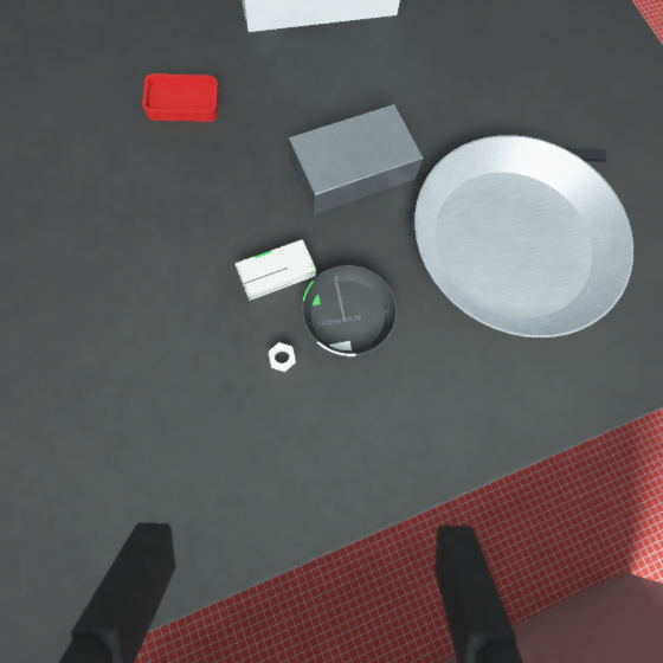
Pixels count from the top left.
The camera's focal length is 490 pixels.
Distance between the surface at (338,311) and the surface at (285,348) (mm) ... 55
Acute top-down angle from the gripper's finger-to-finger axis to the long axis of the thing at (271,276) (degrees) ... 23
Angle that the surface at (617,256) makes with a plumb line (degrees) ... 44
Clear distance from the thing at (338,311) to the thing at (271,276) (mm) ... 8
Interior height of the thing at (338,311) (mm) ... 15
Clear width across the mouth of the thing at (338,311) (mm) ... 75
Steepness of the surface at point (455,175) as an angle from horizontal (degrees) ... 46
